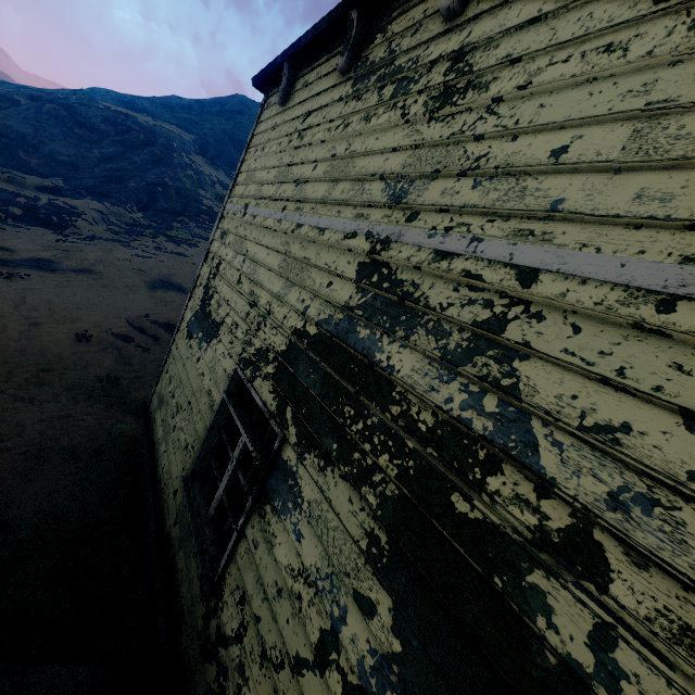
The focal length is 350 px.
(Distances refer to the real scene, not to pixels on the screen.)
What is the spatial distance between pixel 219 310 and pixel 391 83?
3.30 m

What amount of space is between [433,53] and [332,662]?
3.86 m

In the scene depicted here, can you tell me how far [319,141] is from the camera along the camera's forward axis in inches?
144

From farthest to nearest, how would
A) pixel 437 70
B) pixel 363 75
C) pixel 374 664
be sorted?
pixel 363 75
pixel 437 70
pixel 374 664

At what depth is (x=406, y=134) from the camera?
250 cm

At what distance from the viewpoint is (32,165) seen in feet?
78.5

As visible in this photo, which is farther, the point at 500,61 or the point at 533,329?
the point at 500,61

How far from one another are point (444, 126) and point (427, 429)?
188 cm

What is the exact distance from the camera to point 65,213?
1792 cm

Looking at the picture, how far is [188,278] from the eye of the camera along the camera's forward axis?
1556 cm

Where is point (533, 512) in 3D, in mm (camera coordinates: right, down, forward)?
(689, 609, 1286)

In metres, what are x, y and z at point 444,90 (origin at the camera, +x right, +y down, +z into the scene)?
(0.65, -1.70, 2.31)

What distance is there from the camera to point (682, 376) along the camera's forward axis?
1066 mm

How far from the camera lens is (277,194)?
420 cm

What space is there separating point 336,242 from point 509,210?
58.1 inches

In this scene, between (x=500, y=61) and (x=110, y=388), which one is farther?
(x=110, y=388)

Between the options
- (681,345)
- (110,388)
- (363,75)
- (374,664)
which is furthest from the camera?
(110,388)

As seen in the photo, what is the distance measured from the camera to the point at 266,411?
295 centimetres

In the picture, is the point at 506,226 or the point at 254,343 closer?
the point at 506,226

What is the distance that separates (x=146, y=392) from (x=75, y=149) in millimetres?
26526

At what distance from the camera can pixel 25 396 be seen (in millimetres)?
6992

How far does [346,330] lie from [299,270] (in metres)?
1.10

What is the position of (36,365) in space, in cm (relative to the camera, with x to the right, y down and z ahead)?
(-720, 41, 804)
